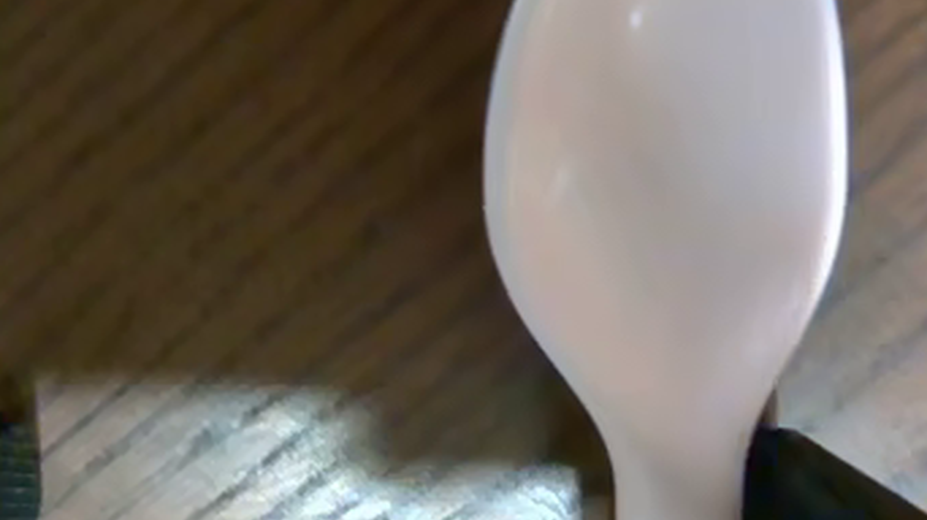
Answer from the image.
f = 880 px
Is the white spoon at 673,201 at a distance of less than 2.4 inches from the tips of the gripper fingers? Write 1 for yes and 0 for no.
=> 1
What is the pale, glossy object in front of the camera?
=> It is a spoon.
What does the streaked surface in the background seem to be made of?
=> It seems to be made of wood or a wood-look material.
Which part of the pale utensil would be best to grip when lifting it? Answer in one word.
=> Handle
